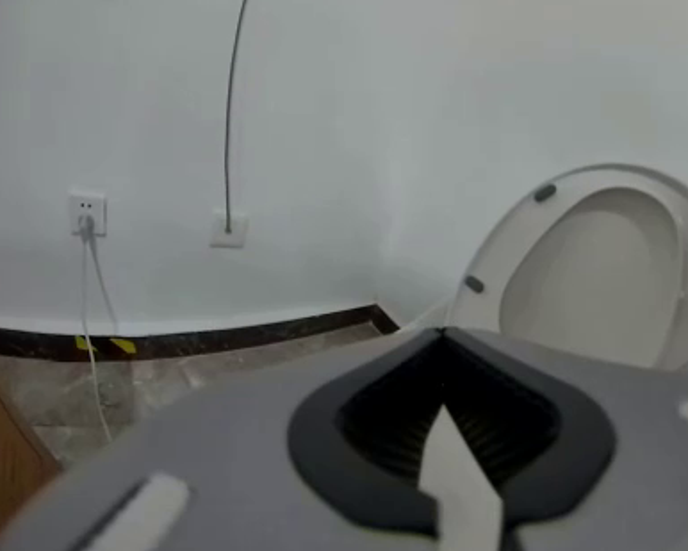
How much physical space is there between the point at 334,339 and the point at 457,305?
2.211ft

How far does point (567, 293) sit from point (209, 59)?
0.807 meters

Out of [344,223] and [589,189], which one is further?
[344,223]

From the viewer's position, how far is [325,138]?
2.225 feet

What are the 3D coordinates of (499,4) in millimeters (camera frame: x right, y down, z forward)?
(461, -892, 493)

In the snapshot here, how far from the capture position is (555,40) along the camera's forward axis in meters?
0.402

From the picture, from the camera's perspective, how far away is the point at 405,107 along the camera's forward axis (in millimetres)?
718

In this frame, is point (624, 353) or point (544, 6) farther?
point (544, 6)

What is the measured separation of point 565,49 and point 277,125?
0.830 metres

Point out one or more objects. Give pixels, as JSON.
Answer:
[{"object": "white strip", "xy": [462, 507]}]

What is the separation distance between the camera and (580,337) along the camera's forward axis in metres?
0.287

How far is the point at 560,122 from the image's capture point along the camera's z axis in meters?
0.464

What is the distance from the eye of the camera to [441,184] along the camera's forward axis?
793mm

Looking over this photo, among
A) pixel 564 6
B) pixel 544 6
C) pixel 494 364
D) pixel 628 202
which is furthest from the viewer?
pixel 544 6

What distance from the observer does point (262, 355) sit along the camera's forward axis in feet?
3.002

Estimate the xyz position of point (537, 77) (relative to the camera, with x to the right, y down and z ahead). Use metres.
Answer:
(0.517, -0.543, 0.479)

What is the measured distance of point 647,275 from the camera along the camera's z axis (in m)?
0.207

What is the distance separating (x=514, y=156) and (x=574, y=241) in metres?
0.435
